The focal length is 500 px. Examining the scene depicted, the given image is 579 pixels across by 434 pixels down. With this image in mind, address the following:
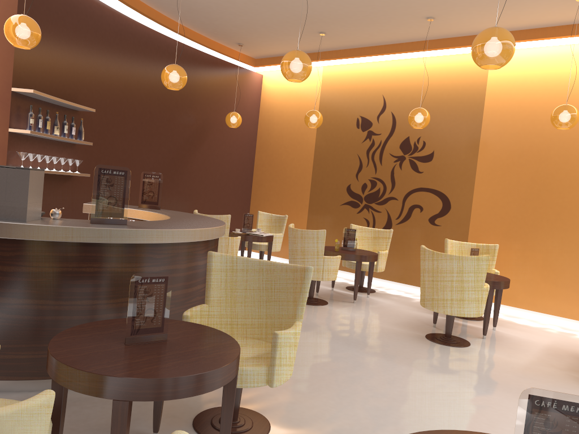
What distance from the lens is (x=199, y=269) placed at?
13.4 ft

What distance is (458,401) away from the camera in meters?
3.82

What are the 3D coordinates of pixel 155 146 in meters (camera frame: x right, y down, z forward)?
(-2.24, -1.17, 8.35)

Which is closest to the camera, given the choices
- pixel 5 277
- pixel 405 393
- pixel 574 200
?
pixel 5 277

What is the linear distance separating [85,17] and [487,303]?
6234mm

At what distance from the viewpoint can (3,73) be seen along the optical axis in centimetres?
549

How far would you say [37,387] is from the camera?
3266 mm

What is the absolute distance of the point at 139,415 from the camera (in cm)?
308

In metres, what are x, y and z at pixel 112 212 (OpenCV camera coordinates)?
(-1.25, -0.03, 3.56)

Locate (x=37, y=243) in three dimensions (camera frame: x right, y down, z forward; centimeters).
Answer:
(-159, 17, 316)

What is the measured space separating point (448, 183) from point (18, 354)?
21.5 feet

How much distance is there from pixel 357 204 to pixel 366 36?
284cm

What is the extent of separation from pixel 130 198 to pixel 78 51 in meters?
2.34

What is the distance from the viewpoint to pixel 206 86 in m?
9.25

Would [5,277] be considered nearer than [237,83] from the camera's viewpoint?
Yes

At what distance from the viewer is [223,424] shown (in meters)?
2.39

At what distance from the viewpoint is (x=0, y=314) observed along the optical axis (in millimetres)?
3138

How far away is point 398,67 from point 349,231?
319cm

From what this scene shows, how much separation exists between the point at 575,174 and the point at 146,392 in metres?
6.78

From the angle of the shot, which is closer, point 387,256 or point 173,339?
point 173,339

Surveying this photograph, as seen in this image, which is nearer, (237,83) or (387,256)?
(387,256)

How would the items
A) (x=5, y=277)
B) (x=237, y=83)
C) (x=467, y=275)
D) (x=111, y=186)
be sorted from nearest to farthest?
(x=5, y=277)
(x=111, y=186)
(x=467, y=275)
(x=237, y=83)

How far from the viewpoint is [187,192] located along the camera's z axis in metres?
9.15
